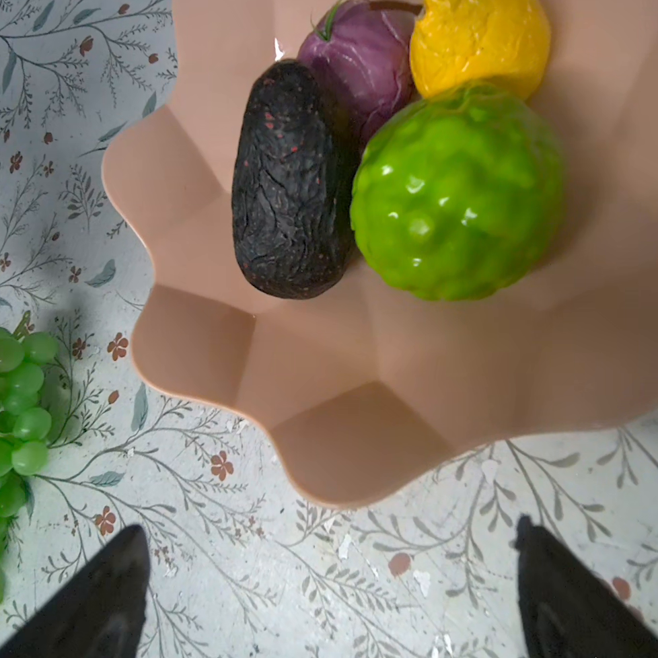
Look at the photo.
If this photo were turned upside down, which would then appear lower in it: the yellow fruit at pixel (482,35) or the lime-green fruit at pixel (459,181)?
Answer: The yellow fruit.
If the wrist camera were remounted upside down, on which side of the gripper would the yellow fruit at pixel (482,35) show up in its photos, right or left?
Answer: Left.
